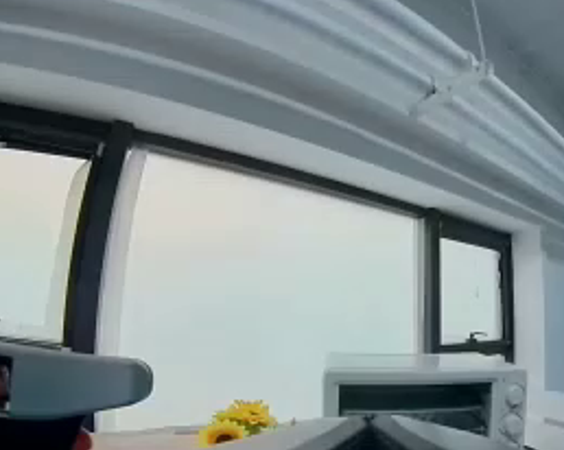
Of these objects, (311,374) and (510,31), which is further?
(510,31)

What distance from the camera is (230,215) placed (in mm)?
1499

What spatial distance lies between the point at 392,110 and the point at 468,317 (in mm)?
1464

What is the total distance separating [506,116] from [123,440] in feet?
5.97

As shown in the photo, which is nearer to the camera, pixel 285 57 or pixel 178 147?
pixel 285 57

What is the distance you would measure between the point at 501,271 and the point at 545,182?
78.1cm

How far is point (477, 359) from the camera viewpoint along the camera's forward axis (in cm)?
64.3

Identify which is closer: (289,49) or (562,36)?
(289,49)

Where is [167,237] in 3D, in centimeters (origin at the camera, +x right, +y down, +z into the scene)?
(-47.5, 4.5, 138.0)

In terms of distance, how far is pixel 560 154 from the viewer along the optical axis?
1371 millimetres

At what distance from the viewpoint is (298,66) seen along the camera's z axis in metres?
1.21

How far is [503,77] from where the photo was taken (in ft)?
6.21

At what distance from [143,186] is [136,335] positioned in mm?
592

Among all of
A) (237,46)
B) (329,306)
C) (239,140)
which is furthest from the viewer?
(329,306)

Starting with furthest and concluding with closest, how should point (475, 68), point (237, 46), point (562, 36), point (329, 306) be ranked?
point (562, 36) → point (329, 306) → point (237, 46) → point (475, 68)

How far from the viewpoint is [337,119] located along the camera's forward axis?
4.552 feet

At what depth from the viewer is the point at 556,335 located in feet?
5.85

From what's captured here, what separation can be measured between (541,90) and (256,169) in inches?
100.36

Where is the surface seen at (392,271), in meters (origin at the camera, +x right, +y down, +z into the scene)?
(0.615, 0.264, 1.757)

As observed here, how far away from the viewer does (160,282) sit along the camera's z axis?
1330 millimetres

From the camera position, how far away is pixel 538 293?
182.9cm

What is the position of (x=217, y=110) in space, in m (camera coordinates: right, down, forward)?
(-0.238, -0.408, 1.183)

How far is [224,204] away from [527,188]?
1997mm
